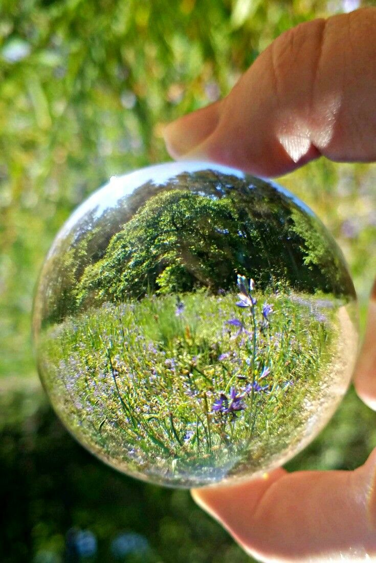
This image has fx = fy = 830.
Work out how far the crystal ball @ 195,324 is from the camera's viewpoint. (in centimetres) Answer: In this image, the depth of the crystal ball @ 195,324 is roughly 14.6cm.
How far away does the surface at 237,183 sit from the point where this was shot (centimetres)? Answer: From the viewpoint of this photo, the surface at 237,183 is 16.0cm away.
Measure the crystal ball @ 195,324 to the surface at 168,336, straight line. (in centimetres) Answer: Taking depth into account, the crystal ball @ 195,324 and the surface at 168,336 are 0.5cm apart.
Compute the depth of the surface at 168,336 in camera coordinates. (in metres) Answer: The estimated depth of the surface at 168,336 from the camera is 0.146m.
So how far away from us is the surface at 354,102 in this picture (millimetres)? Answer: From the viewpoint of this photo, the surface at 354,102 is 165mm away.
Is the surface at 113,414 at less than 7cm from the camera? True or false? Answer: false
